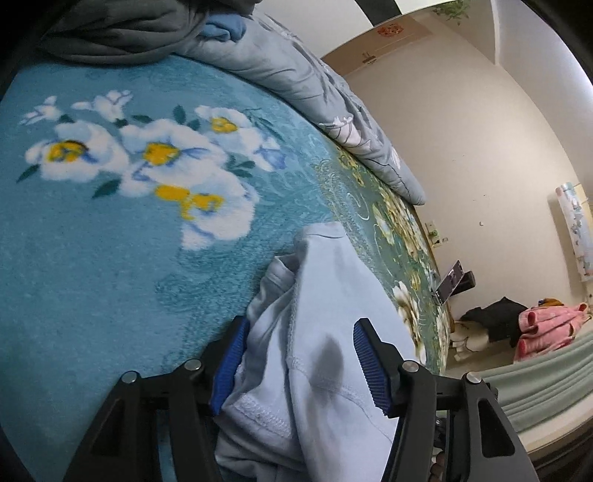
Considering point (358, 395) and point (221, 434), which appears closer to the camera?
point (221, 434)

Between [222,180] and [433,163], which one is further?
[433,163]

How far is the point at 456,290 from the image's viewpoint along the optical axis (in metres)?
1.540

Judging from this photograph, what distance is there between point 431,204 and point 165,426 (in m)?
2.301

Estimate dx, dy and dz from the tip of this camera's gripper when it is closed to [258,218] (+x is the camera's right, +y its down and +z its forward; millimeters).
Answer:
(-30, -65, 30)

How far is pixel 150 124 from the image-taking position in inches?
4.28

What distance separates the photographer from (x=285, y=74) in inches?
9.39

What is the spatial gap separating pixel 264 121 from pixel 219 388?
0.823 feet

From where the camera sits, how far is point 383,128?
2.046m

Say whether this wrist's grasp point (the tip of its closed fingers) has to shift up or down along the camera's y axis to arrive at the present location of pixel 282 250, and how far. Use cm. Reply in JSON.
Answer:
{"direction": "up", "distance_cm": 4.3}

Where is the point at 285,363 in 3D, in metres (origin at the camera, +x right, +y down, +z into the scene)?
(-0.007, 0.048, 0.101)

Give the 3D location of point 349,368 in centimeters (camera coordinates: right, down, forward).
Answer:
(2.8, 6.1, 11.9)

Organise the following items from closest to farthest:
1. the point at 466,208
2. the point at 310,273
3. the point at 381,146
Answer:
the point at 310,273, the point at 381,146, the point at 466,208

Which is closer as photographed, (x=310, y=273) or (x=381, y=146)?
(x=310, y=273)

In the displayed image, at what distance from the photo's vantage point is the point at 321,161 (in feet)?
0.966

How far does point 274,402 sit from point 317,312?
5.6 centimetres

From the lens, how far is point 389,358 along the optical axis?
8.2 centimetres

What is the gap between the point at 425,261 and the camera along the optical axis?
0.715 m

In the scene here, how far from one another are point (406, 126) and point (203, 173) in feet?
8.265

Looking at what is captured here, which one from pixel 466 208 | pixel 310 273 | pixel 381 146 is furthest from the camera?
pixel 466 208

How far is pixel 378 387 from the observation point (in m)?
0.077

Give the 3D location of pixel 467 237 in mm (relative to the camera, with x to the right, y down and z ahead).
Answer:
(1531, -222, 1681)

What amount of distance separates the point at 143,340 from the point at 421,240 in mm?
919

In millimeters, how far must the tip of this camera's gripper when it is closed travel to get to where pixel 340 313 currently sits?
28

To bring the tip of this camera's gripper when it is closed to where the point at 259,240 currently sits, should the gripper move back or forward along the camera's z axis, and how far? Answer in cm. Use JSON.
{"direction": "forward", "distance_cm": 2.4}

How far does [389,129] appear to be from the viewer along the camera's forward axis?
2009 millimetres

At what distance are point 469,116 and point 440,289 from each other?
218.3 cm
